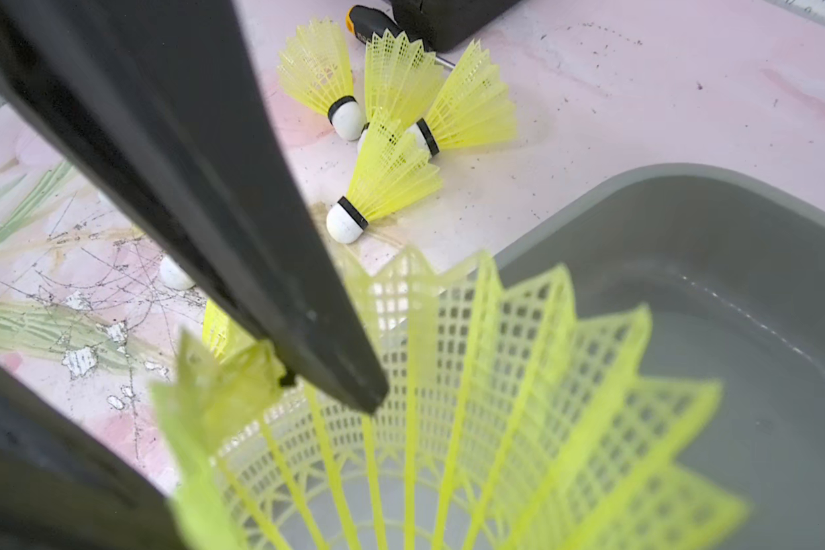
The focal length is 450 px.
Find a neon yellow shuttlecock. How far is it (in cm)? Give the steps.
Position in the image: (317, 80)
Endpoints: (287, 91), (352, 75)
Span in pixels = √((352 - 287)² + (91 - 75)²) = 67 px
Real span ≈ 5.3 cm
Depth = focal length × real span / span in pixels = 450 × 5.3 / 67 = 35.6 cm
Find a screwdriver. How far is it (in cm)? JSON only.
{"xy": [361, 16], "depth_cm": 38.9}
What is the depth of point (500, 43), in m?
0.380
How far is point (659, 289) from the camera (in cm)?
26.0
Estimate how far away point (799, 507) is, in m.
0.204
